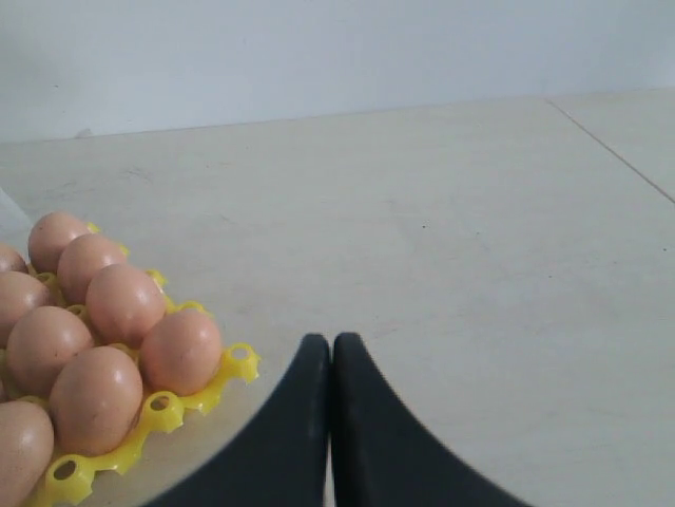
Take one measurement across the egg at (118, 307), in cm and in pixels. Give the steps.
True size ≈ 3.9 cm
Edges: (98, 334), (145, 274)
Size in the image = sqrt((145 - 98)^2 + (334 - 274)^2) = 76 px
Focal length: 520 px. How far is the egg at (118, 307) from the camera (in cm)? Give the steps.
Distance = focal length * true size / size in the image = 520 * 3.9 / 76 = 26.7 cm
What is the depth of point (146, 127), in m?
0.636
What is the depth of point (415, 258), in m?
0.406
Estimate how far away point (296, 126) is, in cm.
63.4
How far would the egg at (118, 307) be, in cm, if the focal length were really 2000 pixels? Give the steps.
Distance = focal length * true size / size in the image = 2000 * 3.9 / 76 = 102.6 cm
